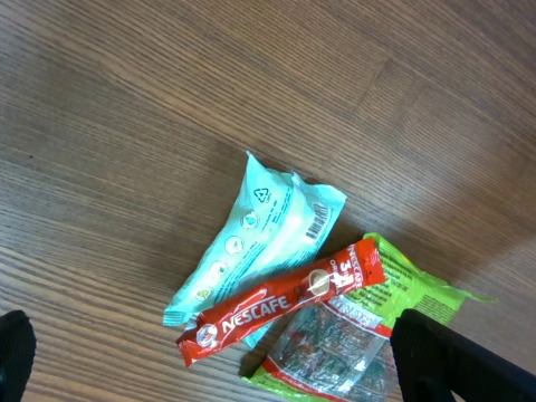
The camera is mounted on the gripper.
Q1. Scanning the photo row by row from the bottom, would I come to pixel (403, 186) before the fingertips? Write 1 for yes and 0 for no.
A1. 0.

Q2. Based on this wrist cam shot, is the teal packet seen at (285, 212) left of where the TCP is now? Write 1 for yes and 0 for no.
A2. 0

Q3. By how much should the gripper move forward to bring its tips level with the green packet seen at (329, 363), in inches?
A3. Something like 5.2 in.

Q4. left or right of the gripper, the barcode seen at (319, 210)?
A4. Right, judging by the image.

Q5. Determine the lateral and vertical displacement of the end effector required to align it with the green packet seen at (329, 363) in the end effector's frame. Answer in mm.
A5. It's 93 mm right and 171 mm down in the gripper's frame.

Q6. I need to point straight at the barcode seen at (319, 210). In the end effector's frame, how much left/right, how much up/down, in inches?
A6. The sideways and vertical offset from the gripper's axis to the barcode seen at (319, 210) is 2.8 in right and 1.5 in down.

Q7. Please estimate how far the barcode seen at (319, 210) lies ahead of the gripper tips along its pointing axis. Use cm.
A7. Something like 14.3 cm.

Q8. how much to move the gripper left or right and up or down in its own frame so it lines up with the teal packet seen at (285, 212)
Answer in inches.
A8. The in-plane displacement from the gripper axis to the teal packet seen at (285, 212) amounts to 1.8 in right and 1.3 in down.

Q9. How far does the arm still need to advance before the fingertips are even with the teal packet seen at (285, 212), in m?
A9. That'd be 0.129 m.

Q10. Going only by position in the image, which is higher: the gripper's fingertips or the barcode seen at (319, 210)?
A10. The barcode seen at (319, 210) is higher in the image.

